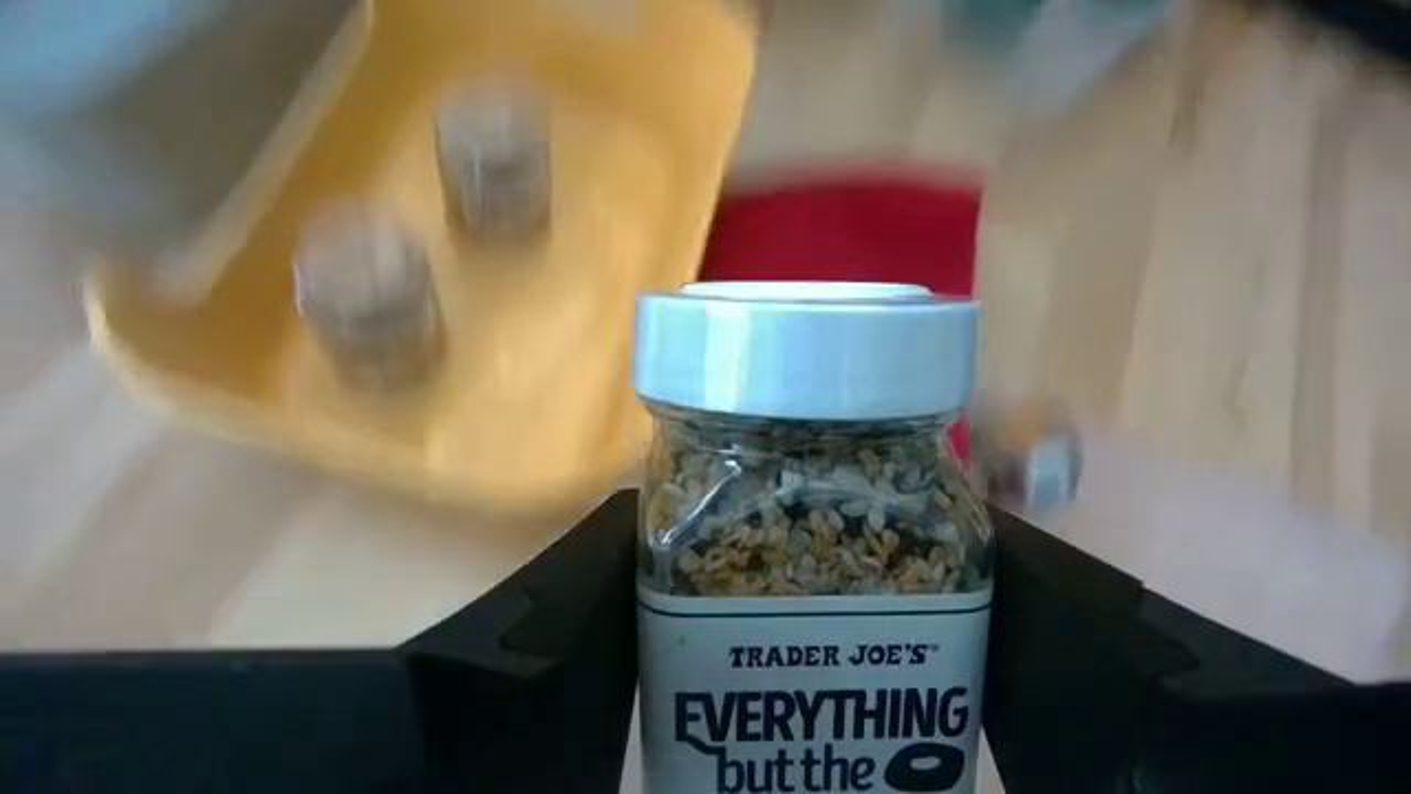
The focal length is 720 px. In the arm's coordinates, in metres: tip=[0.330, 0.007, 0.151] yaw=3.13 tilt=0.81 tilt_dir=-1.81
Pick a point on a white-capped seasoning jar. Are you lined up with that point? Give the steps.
White-capped seasoning jar: pixel (810, 530)
Where the gripper would land if lowered straight down: (778, 528)
Gap right in the picture ≈ -0.007 m, ignoring height (the point only appears right of the landing spot because of the viewpoint)
Gap up in the picture ≈ -0.009 m
Picture right, in the arm's axes = (cos(yaw), sin(yaw)) = (cos(3.13), sin(3.13)) = (-1.000, 0.012)
Picture up, in the arm's axes = (-sin(yaw), cos(yaw)) = (-0.012, -1.000)
Move = gap right · picture right + gap up · picture up = -0.007 · (-1.000, 0.012) + (-0.009) · (-0.012, -1.000) = (0.007, 0.009) m
Target = tip + move = (0.330, 0.007) + (0.007, 0.009) = (0.337, 0.016) m
Length of the move = √(0.007² + 0.009²) = 0.011 m
Lined up (within 0.02 m)? 0.011 < 0.02, so yes
